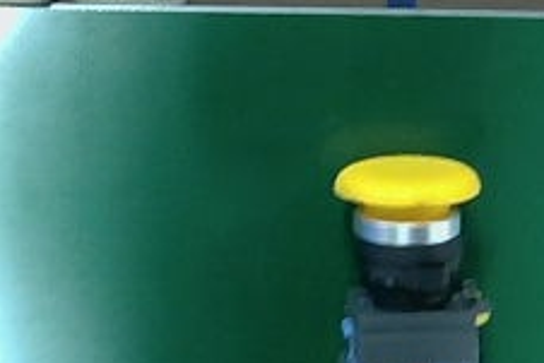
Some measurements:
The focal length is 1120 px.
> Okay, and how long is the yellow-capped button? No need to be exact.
41 mm
